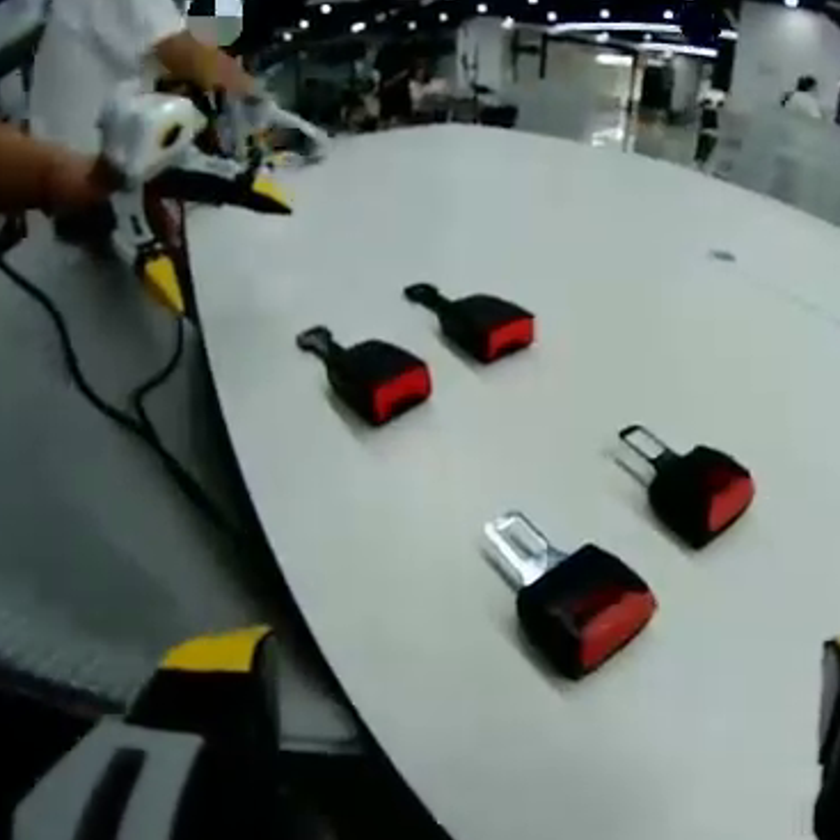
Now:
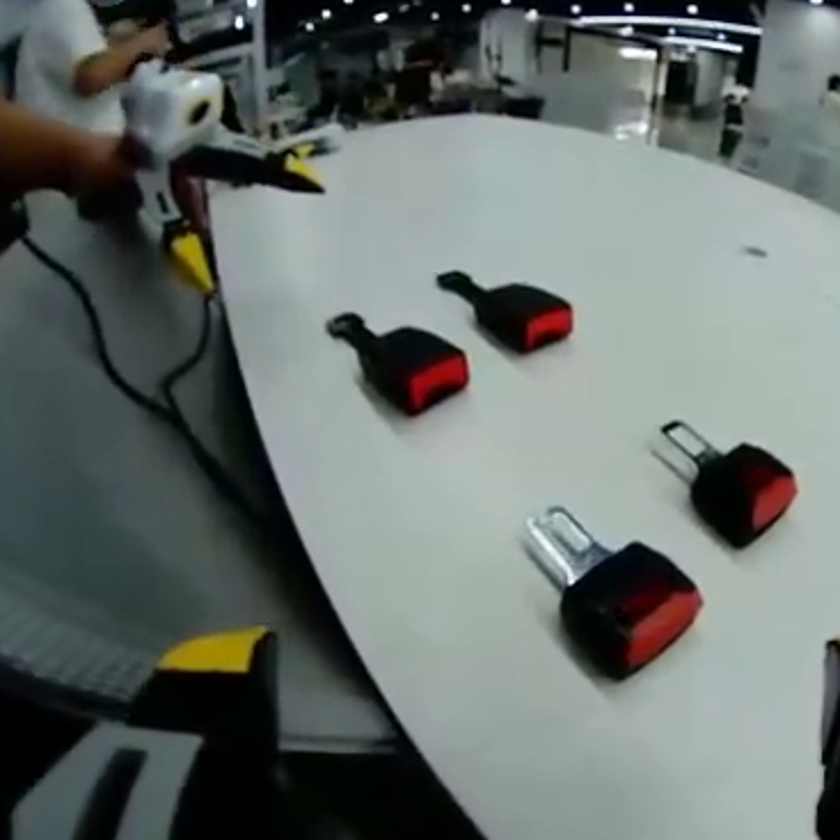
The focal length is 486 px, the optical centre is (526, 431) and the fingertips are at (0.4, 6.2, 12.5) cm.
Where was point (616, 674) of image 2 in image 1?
[572, 674]
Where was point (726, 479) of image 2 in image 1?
[683, 481]
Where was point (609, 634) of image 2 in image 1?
[563, 636]
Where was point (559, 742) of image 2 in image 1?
[517, 743]
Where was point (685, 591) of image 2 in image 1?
[638, 592]
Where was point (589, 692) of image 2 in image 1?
[545, 692]
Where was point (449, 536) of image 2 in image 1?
[410, 542]
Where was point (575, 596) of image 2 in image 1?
[531, 598]
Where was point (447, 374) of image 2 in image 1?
[410, 385]
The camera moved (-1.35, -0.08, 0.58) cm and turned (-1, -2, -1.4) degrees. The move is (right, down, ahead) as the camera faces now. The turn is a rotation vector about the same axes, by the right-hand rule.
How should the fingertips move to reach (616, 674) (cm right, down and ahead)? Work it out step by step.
Same point in image 1: (572, 674)
Lens distortion: too large to triangulate
Estimated depth ≈ 18.2 cm
Right of the camera ≈ 3.8 cm
Down from the camera ≈ 10.1 cm
From the fingertips = (right, down, depth) - fingertips = (3.8, 10.1, 18.2) - (0.4, 6.2, 12.5) = (3.4, 3.9, 5.7) cm
Would closing now pinch that exact spot? no
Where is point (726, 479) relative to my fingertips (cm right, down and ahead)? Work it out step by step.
Same point in image 1: (683, 481)
Lens distortion: too large to triangulate
Estimated depth ≈ 23.7 cm
Right of the camera ≈ 10.4 cm
Down from the camera ≈ 2.5 cm
From the fingertips = (right, down, depth) - fingertips = (10.4, 2.5, 23.7) - (0.4, 6.2, 12.5) = (10.0, -3.7, 11.2) cm
Would closing now pinch that exact spot? no
